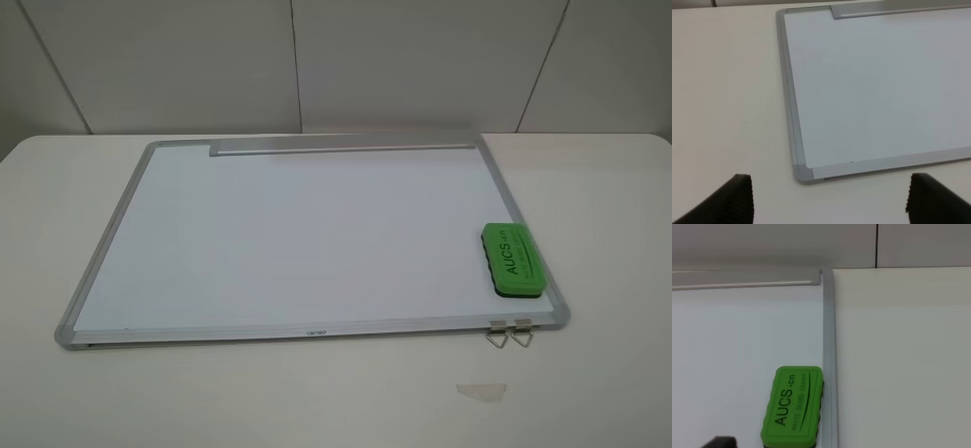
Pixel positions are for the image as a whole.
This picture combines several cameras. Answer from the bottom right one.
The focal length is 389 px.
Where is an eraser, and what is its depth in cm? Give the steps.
Location: (793, 407)
Edge pixels: (767, 405), (819, 411)
Size in the image = sqrt((819 - 767)^2 + (411 - 405)^2) = 52 px
Actual size: about 6.0 cm
Depth = focal length * actual size / size in the image = 389 * 6.0 / 52 = 44.9 cm
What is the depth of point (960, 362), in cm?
52.3
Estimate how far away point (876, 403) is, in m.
0.47
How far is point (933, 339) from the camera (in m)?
0.56
